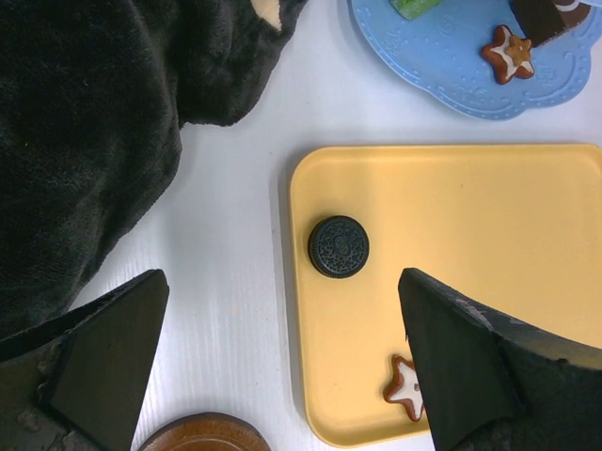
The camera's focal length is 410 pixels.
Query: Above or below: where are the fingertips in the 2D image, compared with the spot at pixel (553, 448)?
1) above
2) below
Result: 1) above
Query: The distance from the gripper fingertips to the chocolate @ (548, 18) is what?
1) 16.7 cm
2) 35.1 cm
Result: 2) 35.1 cm
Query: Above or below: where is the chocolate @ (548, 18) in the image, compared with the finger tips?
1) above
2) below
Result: 1) above
